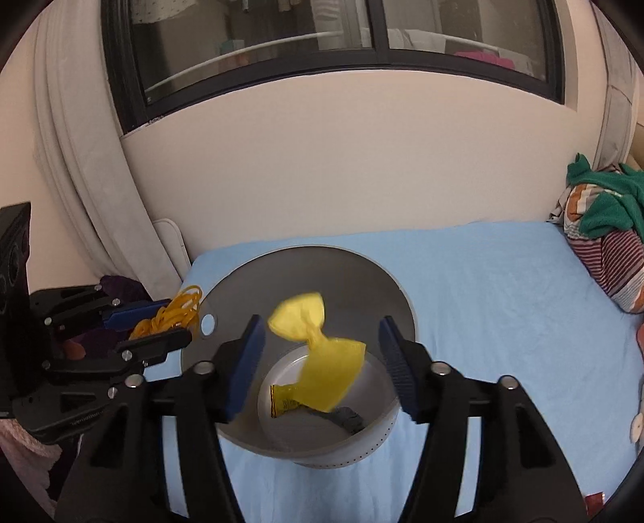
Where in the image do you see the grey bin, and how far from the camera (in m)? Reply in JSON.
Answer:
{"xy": [397, 297], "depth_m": 0.230}

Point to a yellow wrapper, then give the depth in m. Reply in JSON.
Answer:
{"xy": [283, 400], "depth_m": 0.394}

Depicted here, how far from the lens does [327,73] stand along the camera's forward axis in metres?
0.50

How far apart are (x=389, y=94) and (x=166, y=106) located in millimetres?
677

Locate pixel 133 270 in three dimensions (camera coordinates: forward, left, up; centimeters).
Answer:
(63.1, 60.7, -3.6)

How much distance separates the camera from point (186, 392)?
0.206 feet

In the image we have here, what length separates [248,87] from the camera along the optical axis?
0.53m

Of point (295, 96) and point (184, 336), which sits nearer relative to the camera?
point (184, 336)

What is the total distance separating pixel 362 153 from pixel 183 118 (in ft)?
1.75

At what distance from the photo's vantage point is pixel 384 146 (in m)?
0.61

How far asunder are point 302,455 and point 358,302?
0.21m

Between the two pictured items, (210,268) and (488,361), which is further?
(210,268)

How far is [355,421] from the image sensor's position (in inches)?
13.39

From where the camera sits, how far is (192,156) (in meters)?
0.63

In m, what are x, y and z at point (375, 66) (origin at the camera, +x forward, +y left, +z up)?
(0.515, -0.147, 0.526)

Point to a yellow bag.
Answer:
(322,362)

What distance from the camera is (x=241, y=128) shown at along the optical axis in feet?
1.92

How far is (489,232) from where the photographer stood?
685mm

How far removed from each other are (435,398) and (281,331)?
0.10 meters

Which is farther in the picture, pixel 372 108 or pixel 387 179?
pixel 387 179
